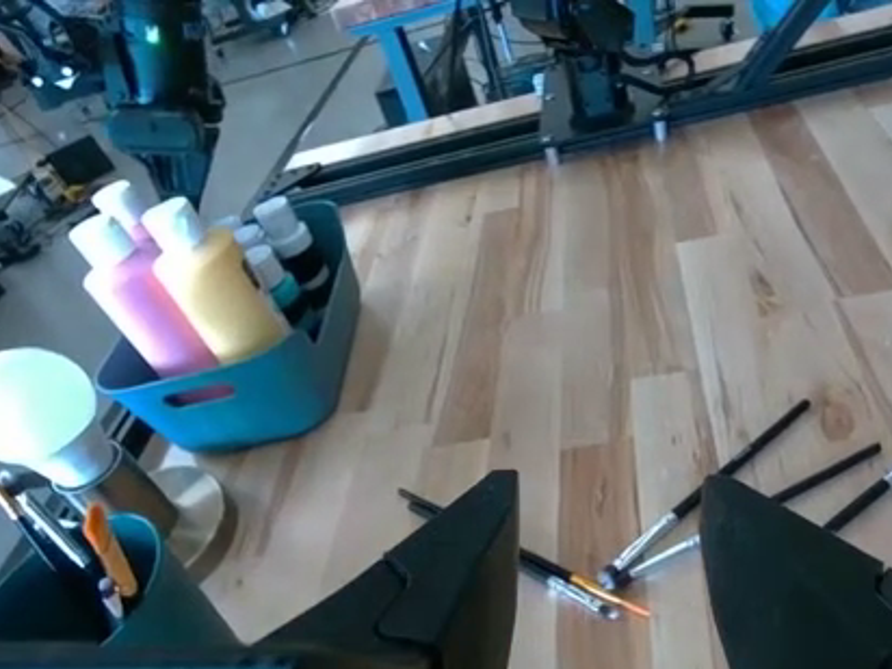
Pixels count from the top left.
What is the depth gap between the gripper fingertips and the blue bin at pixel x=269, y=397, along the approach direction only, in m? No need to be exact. Around 0.32 m to go.
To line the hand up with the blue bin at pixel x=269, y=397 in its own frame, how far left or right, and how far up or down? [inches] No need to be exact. To center the blue bin at pixel x=269, y=397 on the tool axis, the gripper moves 8 in to the left and 4 in down.
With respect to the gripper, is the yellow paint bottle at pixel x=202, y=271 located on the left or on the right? It's left for the yellow paint bottle at pixel x=202, y=271.
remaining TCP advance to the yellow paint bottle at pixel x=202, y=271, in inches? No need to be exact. Close to 12 in.
